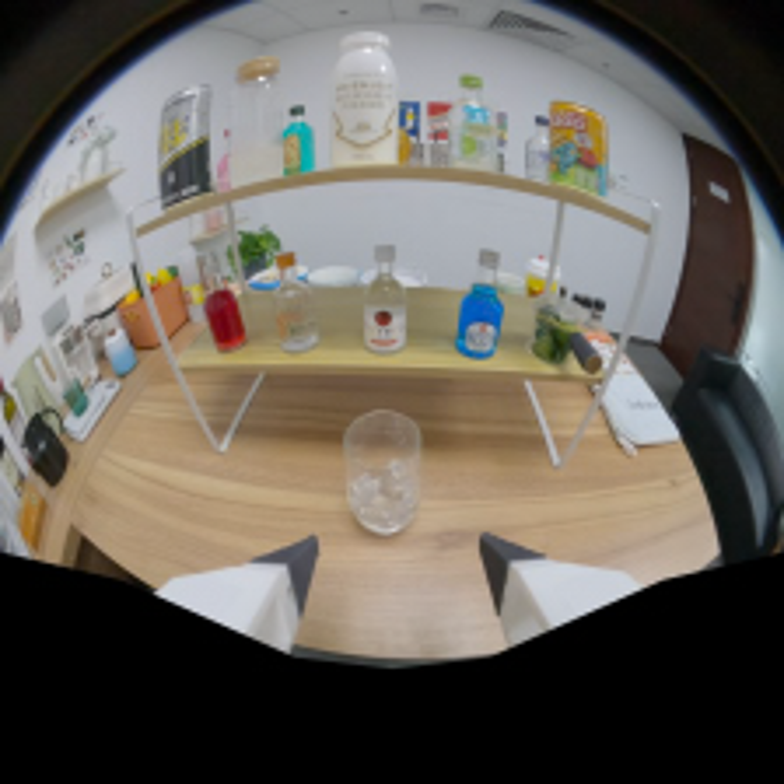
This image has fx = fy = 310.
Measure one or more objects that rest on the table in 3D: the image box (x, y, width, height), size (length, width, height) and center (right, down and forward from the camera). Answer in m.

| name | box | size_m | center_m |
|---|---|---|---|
| clear glass cup | [343, 410, 77, 126] | [0.069, 0.062, 0.135] | [-0.008, 0.091, 0.278] |

